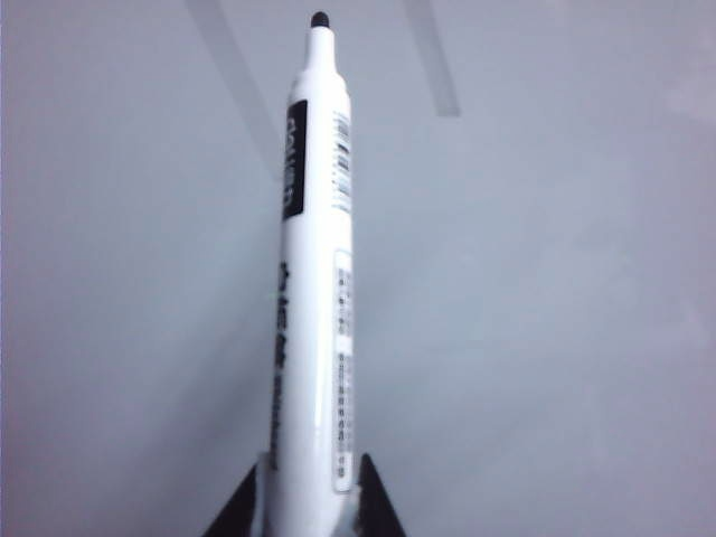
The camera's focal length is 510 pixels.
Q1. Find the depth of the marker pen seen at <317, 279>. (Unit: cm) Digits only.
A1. 9.3

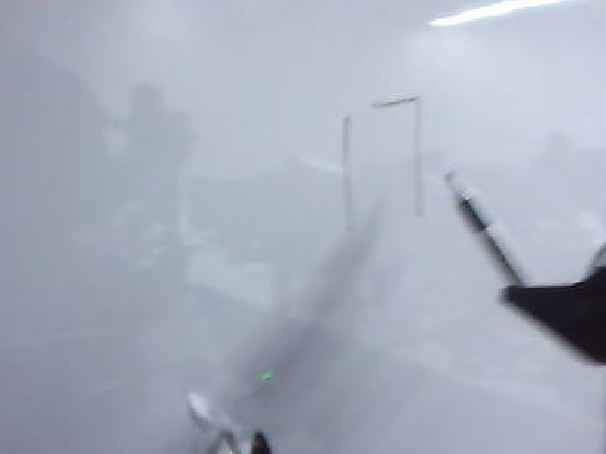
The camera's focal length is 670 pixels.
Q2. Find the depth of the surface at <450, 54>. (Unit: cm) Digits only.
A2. 61.1

